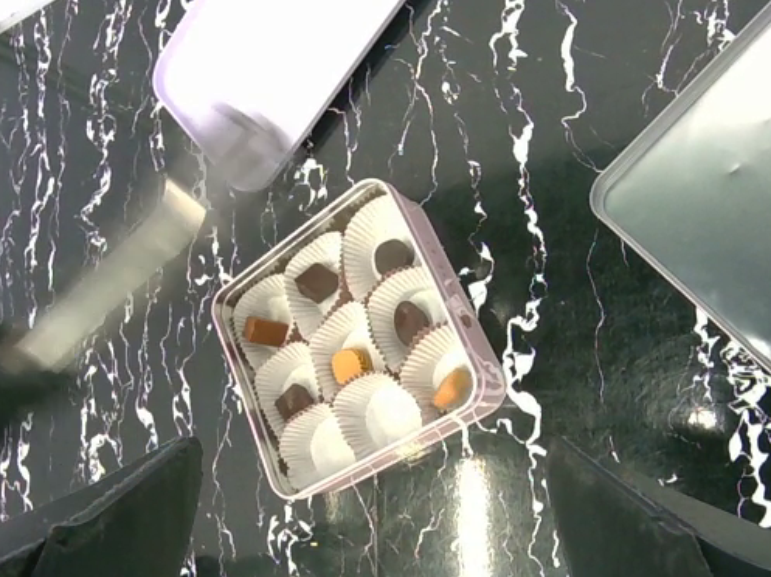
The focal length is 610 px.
Would you say the claw sits to the left of the chocolate near 394,256? (yes/no)
yes
Does the lid near 739,194 need to be pushed right or left to be horizontally centred in the photo?
left
